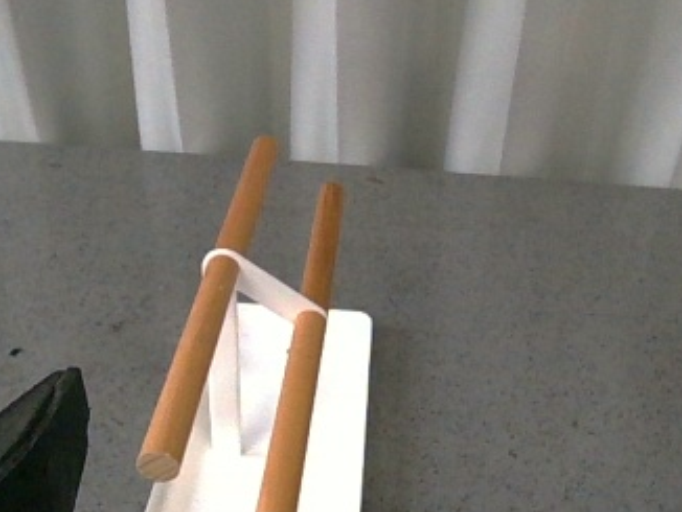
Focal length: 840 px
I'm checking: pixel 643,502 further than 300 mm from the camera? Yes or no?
Yes.

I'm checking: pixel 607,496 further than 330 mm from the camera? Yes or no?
Yes.

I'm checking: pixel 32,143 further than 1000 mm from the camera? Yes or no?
No.

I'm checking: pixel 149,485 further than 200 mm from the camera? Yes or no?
Yes.

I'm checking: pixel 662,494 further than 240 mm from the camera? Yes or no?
Yes.

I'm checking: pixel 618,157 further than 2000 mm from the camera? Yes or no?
No.

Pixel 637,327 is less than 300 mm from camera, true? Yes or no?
No.

